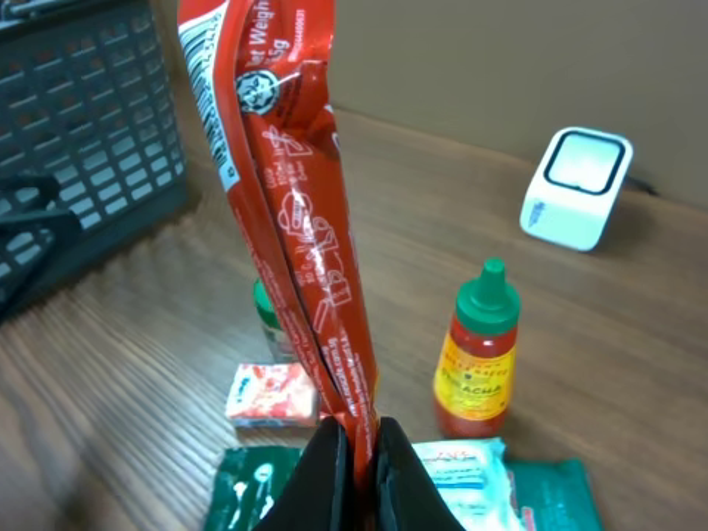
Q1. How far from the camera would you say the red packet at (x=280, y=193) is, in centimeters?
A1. About 7.5 centimeters from the camera.

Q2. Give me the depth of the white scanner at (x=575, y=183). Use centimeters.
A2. About 52.8 centimeters.

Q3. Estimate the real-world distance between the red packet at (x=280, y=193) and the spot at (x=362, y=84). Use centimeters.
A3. Estimated: 76.4 centimeters.

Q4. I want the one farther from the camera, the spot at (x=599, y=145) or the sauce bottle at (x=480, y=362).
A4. The spot at (x=599, y=145) lies farther out.

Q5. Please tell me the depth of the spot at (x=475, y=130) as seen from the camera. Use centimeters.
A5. The spot at (x=475, y=130) sits about 70.7 centimeters away.

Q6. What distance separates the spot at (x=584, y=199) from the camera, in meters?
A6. Looks like 0.514 meters.

